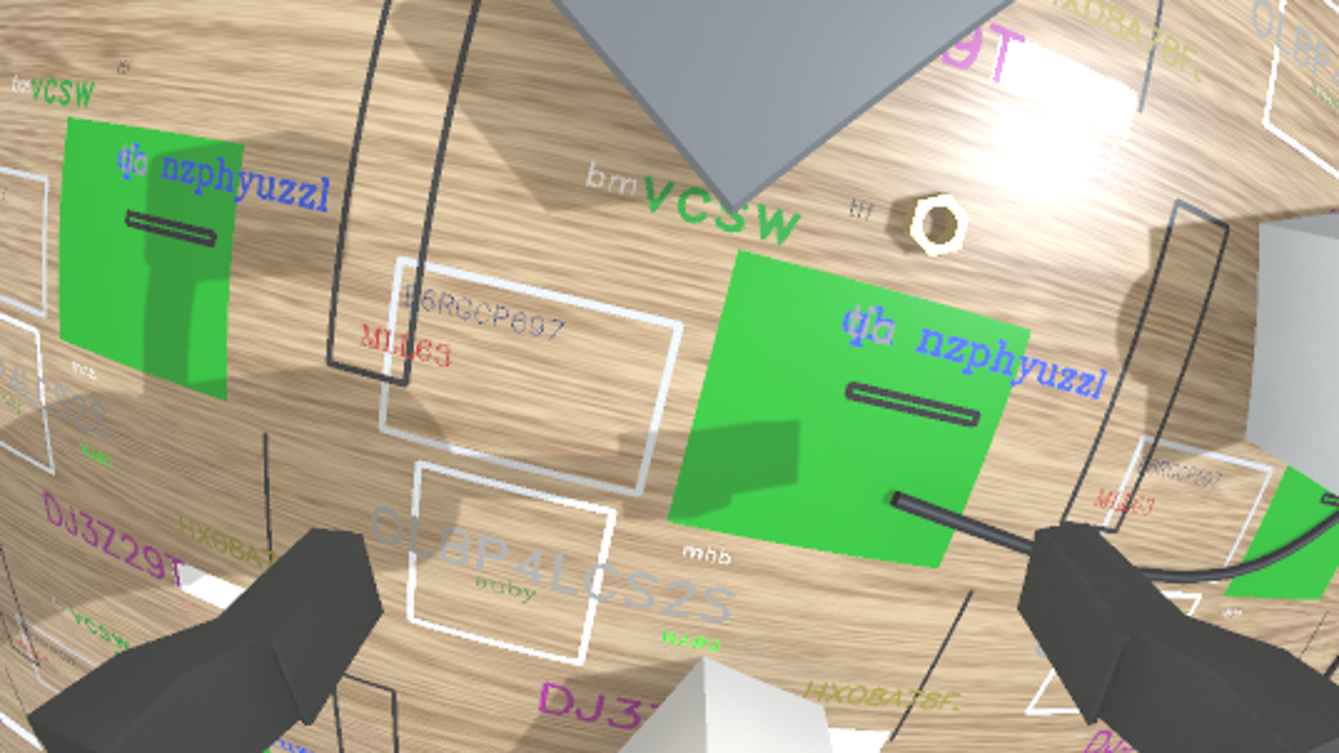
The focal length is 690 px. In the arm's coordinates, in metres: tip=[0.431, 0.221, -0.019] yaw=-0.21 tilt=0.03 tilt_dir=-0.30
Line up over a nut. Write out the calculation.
Nut: at (948, 233)
Going straight down, the gripper lands at: (692, 433)
Error right in the picture: about 0.060 m
Error up in the picture: about 0.048 m
Picture right, in the arm's axes = (cos(yaw), sin(yaw)) = (cos(-0.21), sin(-0.21)) = (0.978, -0.208)
Picture up, in the arm's axes = (-sin(yaw), cos(yaw)) = (0.208, 0.978)
Move = error right * picture right + error up * picture up = 0.060 * (0.978, -0.208) + 0.048 * (0.208, 0.978) = (0.069, 0.034) m
Target = tip + move = (0.431, 0.221) + (0.069, 0.034) = (0.500, 0.255) m
Distance to move = sqrt(0.069^2 + 0.034^2) = 0.077 m
Lined up before moving (within 0.02 m)? 0.077 >= 0.02, so no
